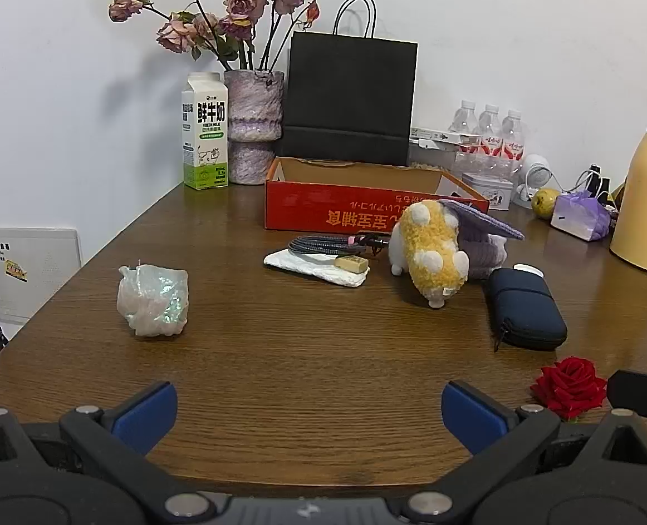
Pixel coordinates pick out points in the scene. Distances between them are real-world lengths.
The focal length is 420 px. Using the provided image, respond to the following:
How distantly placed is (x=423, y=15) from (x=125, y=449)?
1010 millimetres

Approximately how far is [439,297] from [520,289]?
0.325 feet

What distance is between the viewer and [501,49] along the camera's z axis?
852 mm

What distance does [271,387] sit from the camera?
0.288m

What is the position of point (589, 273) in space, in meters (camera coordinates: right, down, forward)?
(0.422, 0.013, 0.560)

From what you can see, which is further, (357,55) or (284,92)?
(284,92)

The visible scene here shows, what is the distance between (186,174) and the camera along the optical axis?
0.823 metres

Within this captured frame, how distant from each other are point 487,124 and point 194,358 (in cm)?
88.0

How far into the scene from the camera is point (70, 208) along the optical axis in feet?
3.215

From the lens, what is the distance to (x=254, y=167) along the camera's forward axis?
850mm

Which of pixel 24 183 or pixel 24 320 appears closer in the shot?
pixel 24 183

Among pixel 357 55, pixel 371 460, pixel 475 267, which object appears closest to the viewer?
pixel 371 460

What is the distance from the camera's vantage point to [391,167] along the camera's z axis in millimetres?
792

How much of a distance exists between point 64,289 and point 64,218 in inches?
29.82

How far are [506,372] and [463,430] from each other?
0.766 ft

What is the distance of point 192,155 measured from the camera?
2.551 feet

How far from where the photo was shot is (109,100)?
879 millimetres

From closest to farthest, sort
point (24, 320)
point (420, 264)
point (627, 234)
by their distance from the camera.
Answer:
point (420, 264) → point (627, 234) → point (24, 320)

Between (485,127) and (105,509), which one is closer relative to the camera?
(105,509)

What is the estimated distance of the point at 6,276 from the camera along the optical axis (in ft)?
3.403

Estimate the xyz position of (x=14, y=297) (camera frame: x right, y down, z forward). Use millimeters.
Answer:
(-996, 102, 1067)

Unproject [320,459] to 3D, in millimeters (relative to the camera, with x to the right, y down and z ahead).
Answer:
(-1, 118, 230)

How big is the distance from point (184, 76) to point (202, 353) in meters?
0.788
